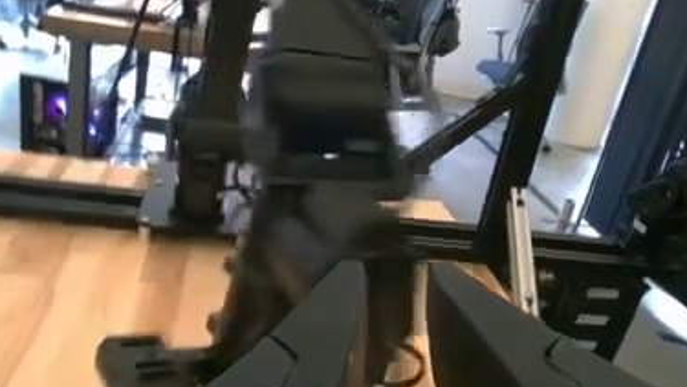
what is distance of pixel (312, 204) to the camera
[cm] I'd estimate 28.7 centimetres.
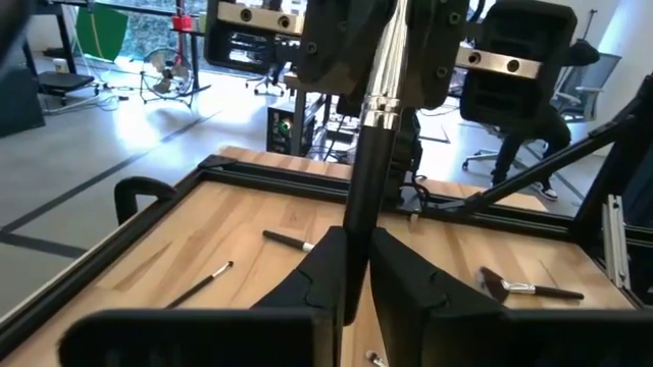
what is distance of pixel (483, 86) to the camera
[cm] I'd estimate 16.7 centimetres.
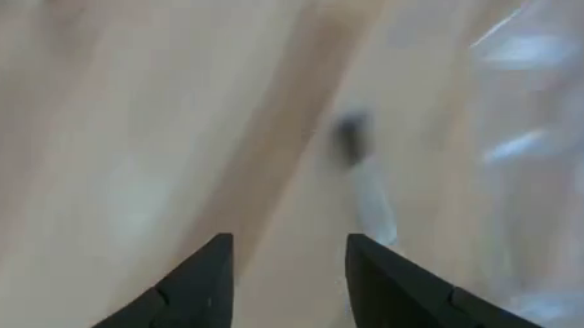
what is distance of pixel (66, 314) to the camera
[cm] I'd estimate 15.7 centimetres.
